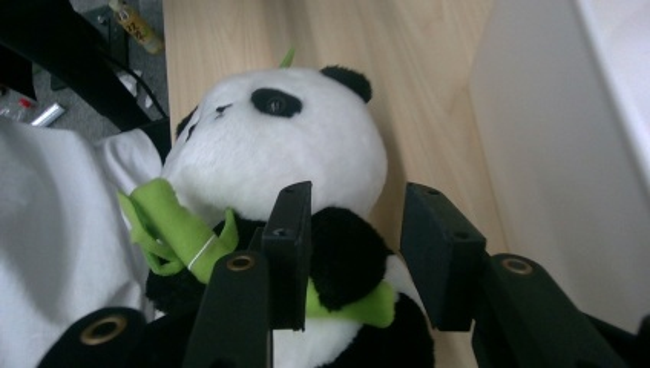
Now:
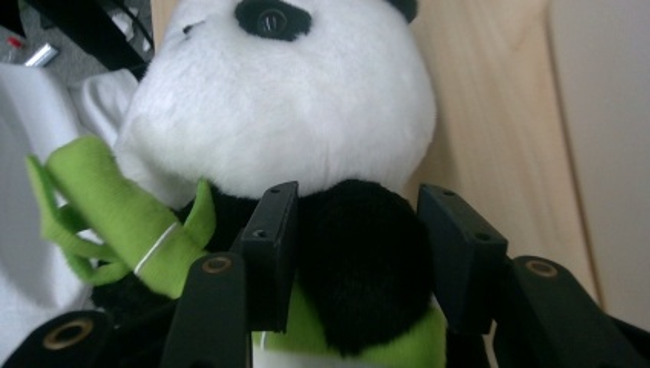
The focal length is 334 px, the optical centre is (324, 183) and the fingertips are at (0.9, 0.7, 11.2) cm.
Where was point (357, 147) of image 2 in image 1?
[334, 185]
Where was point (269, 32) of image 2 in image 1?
[274, 112]
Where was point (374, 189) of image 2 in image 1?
[348, 212]
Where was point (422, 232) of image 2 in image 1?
[382, 244]
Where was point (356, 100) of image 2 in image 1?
[333, 155]
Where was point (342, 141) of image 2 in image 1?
[324, 181]
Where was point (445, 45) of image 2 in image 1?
[397, 111]
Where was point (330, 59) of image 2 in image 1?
[315, 128]
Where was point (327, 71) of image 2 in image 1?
[314, 136]
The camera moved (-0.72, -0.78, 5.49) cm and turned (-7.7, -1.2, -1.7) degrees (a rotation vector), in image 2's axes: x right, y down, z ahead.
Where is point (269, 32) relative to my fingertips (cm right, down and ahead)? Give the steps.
In image 1: (274, 112)
Lens distortion: small
Without the rotation = (274, 112) rotated by (7.7, 1.2, 1.7) degrees = (282, 62)
Shift in y = 62 - 32 = 30 px
Pixels from centre = 62 - 183 = -121 px
Depth = (focal length * move down - pixels from centre * move ahead) / shift = (334 * (-0.78) - (-121) * 5.49) / 30 = (-260.52 - (-664.29)) / 30 = 403.77 / 30 = 13.5 cm
Right of the camera = (x - centre x) * depth / focal length = (269 - 324) * 13.5 / 334 = -2.2 cm
Down from the camera = (y - centre y) * depth / focal length = (32 - 183) * 13.5 / 334 = -6.1 cm
Offset = (right, down, depth) - fingertips = (-2.2, -6.1, 13.5) - (0.9, 0.7, 11.2) = (-3.1, -6.8, 2.3) cm
Between the fingers? no
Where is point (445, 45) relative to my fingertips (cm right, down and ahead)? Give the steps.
In image 1: (397, 111)
Lens distortion: small
Without the rotation = (397, 111) rotated by (7.7, 1.2, 1.7) degrees = (410, 64)
Shift in x = 410 - 445 = -35 px
Pixels from centre = 410 - 324 = 86 px
Depth = (focal length * move right - pixels from centre * move ahead) / shift = (334 * (-0.72) - 86 * 5.49) / (-35) = (-240.48 - 472.14) / (-35) = -712.62 / (-35) = 20.4 cm
Right of the camera = (x - centre x) * depth / focal length = (445 - 324) * 20.4 / 334 = 7.4 cm
Down from the camera = (y - centre y) * depth / focal length = (45 - 183) * 20.4 / 334 = -8.4 cm
Offset = (right, down, depth) - fingertips = (7.4, -8.4, 20.4) - (0.9, 0.7, 11.2) = (6.5, -9.1, 9.2) cm
Between the fingers? no
